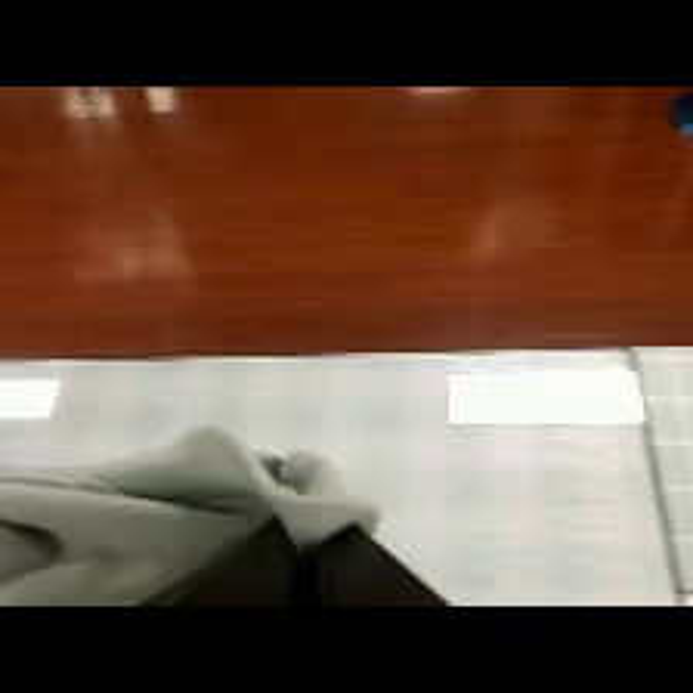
Query: Estimate how far from the lens the point at (317, 332) is. Reply in plain English.
Result: I'd say 76.0 cm.
Query: I want to know how far the point at (314, 357) is from the camera. Reply in plain English.
Result: 74.1 cm.
Query: Next: depth of the point at (208, 301) minus depth of the point at (428, 428). Reply in plain English.
Result: Close to 11.7 cm.
Query: How much distance separates the camera from the point at (283, 242)? Reply in plain English.
Result: Its depth is about 84.2 cm.
